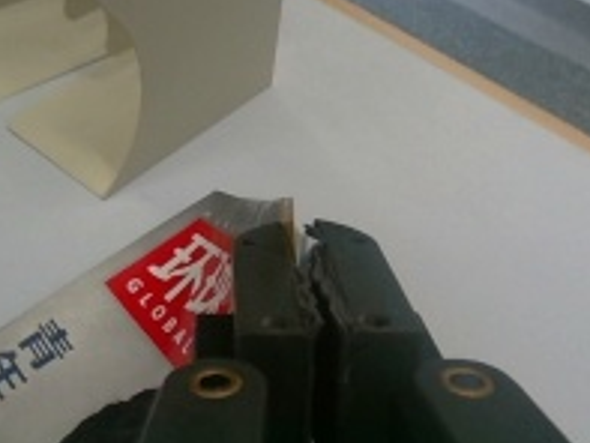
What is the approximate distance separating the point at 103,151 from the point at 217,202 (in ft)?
0.233

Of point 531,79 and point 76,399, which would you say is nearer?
point 76,399

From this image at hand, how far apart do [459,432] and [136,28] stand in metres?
0.250

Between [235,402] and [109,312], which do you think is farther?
[109,312]

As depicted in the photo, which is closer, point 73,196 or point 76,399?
point 76,399

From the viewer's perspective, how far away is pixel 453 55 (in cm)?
164.4

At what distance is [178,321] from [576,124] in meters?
1.435

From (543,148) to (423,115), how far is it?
72 millimetres

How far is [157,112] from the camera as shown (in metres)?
0.322

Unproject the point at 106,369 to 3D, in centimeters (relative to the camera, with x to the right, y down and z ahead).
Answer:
(-7.9, 6.2, 26.6)

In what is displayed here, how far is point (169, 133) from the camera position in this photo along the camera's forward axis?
340 mm

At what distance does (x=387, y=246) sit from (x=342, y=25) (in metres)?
0.196

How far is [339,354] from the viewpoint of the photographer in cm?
7.9

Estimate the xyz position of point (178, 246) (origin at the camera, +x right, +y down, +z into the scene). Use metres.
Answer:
(-0.057, 0.012, 0.310)

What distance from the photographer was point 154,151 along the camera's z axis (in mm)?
338

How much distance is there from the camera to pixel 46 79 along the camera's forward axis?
0.384 meters

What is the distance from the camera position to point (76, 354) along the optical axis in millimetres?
269

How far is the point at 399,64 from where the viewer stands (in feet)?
1.430

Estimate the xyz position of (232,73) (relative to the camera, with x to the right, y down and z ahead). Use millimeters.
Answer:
(-35, -81, 359)

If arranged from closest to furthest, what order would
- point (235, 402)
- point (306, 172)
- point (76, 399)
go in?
point (235, 402) < point (76, 399) < point (306, 172)

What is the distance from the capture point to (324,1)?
0.482 meters

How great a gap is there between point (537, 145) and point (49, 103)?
0.287m

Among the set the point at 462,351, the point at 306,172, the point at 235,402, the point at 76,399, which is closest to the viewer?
the point at 235,402
